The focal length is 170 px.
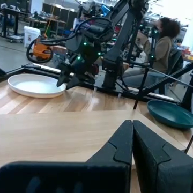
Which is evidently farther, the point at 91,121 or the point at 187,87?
the point at 187,87

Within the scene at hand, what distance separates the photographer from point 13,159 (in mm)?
268

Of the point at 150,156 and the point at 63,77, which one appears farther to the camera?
the point at 63,77

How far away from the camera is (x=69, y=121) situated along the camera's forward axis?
396mm

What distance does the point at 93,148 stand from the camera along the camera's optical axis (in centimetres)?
32.7

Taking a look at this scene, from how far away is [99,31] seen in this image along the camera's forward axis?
0.560m

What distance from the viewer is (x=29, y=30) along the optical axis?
4813 millimetres

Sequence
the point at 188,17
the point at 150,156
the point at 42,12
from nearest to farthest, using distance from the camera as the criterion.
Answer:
1. the point at 150,156
2. the point at 188,17
3. the point at 42,12

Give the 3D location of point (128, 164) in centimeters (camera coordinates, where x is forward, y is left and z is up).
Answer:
(5.5, -1.0, -2.2)

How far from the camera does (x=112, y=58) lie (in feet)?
2.309

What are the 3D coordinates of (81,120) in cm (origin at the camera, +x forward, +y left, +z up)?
(40.9, 3.3, -5.5)

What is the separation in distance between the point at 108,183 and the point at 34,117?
0.375 metres

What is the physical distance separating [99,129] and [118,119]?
0.248 feet

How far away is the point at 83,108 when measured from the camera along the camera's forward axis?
0.576 meters

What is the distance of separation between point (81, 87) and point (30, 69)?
0.235 m

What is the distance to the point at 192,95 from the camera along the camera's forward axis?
0.713 metres

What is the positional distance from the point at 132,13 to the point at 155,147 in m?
0.725
